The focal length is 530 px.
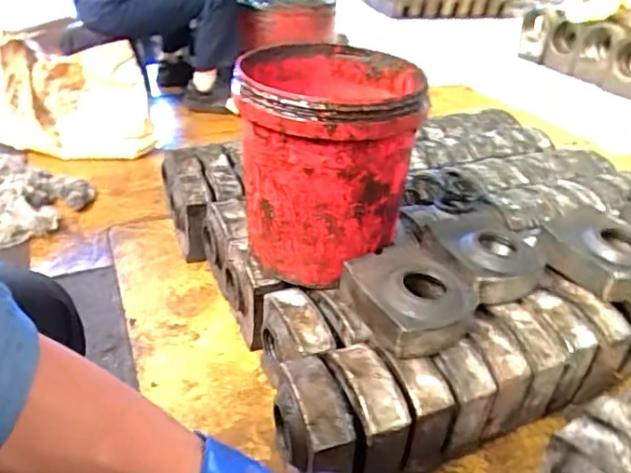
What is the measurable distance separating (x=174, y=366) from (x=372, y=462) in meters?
0.442

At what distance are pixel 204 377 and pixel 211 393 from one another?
0.041 m

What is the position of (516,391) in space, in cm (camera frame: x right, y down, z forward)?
(32.1, 24.8, 85.2)

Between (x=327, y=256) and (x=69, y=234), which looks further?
(x=69, y=234)

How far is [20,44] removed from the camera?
1717 mm

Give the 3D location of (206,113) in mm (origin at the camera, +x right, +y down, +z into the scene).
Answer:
(-446, -503, 2171)

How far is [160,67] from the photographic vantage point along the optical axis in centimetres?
233.9

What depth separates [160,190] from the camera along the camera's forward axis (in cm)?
161.6

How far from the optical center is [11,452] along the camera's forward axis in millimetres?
340

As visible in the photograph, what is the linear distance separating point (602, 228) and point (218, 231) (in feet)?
2.520

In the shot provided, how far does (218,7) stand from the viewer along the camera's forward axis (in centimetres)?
194.5

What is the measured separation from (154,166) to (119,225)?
1.078 ft

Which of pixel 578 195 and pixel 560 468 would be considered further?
pixel 578 195

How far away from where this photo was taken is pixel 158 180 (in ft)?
5.556

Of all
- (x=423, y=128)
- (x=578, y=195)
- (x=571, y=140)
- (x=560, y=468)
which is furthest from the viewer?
(x=571, y=140)

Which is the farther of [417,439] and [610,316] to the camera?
[610,316]

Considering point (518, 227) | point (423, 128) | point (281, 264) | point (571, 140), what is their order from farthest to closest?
point (571, 140)
point (423, 128)
point (518, 227)
point (281, 264)

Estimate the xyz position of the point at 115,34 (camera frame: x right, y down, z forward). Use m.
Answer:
(-0.732, -0.739, 1.952)

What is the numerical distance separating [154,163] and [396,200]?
1.081 metres

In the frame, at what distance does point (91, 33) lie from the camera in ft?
6.702

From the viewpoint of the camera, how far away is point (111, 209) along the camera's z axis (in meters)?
1.564

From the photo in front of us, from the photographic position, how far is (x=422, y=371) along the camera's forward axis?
2.614 feet

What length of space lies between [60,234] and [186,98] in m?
1.035
